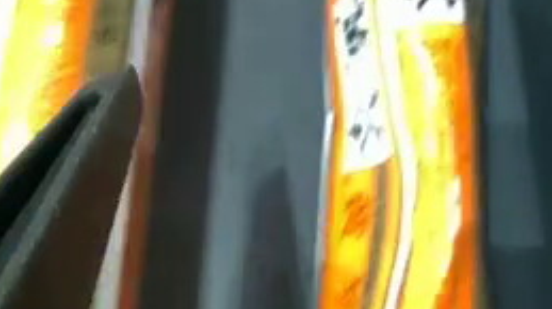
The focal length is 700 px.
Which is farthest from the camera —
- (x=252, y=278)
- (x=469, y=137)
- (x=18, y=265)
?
(x=252, y=278)

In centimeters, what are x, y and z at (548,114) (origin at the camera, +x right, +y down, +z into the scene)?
(9.7, -1.4, 24.0)

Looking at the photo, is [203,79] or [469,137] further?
[203,79]

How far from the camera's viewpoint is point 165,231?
21.5 cm

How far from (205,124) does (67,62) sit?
0.069 m

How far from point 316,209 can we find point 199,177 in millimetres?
37

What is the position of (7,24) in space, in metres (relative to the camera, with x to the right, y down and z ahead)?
(-0.059, -0.029, 0.163)

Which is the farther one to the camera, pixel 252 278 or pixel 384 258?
pixel 252 278

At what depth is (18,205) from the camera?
0.317 ft

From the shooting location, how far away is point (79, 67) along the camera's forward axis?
0.161 metres

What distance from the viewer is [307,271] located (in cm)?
21.6

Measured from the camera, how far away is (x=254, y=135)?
224 millimetres

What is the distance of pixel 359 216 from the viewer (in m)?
0.173

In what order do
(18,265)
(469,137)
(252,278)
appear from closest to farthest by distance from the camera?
(18,265) → (469,137) → (252,278)

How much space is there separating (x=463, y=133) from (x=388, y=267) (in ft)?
0.114

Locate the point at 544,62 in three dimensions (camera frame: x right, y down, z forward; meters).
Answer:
(0.099, -0.033, 0.246)

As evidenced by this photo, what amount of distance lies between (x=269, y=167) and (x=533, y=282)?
0.094 metres

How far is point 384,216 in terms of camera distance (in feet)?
0.531

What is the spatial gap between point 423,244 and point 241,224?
0.252ft

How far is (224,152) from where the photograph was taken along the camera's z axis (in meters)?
0.222

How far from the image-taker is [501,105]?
24.0 centimetres

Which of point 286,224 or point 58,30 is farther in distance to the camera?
point 286,224

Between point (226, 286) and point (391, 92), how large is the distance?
0.083 m
